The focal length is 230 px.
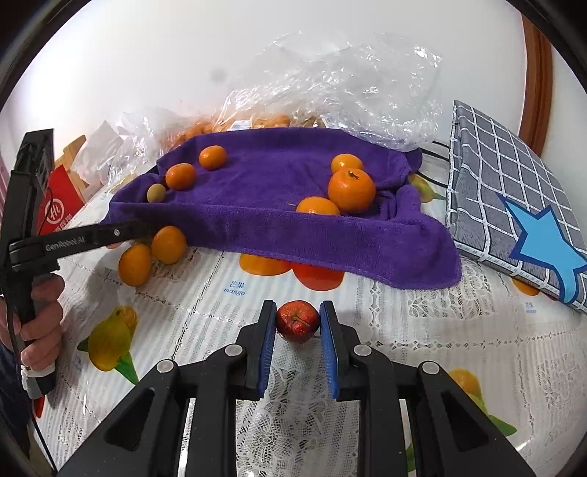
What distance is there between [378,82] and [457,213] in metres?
0.232

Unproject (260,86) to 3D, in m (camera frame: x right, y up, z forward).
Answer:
(-0.076, 0.327, 0.362)

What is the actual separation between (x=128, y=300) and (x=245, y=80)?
44.1cm

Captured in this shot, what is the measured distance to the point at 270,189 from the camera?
237 mm

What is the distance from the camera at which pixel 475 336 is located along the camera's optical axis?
0.109 metres

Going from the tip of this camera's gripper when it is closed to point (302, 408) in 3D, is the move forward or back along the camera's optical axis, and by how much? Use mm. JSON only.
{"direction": "back", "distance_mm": 31}

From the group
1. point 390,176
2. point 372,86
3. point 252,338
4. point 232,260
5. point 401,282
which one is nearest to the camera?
point 252,338

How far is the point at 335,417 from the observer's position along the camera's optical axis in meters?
0.093

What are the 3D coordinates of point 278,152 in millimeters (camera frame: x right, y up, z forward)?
(-30, 143, 310)

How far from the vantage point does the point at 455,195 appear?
0.189m

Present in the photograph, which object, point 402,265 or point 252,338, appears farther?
point 402,265

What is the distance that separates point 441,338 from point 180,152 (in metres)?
0.399

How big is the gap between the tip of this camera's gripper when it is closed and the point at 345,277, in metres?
0.047

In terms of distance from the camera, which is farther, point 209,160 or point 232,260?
point 209,160

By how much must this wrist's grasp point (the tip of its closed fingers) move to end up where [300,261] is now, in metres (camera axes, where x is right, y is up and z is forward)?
(0.000, 0.027, 0.038)

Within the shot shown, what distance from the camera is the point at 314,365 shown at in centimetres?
11.6

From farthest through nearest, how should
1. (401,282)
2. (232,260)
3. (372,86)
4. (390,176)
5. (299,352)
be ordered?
(372,86) → (390,176) → (232,260) → (401,282) → (299,352)

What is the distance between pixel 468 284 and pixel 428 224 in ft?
0.207

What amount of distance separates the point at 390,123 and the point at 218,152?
0.244 meters

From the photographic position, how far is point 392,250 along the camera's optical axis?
5.40 inches

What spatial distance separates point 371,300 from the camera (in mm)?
143

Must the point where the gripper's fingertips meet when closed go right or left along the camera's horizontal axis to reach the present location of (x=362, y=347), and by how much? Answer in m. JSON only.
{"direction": "right", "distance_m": 0.024}

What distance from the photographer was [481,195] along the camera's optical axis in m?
0.190

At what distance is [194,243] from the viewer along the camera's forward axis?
0.621ft

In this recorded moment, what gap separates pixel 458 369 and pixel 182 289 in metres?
0.204

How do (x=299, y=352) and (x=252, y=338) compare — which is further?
(x=299, y=352)

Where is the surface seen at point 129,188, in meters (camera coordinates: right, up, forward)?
(-0.223, 0.081, 0.228)
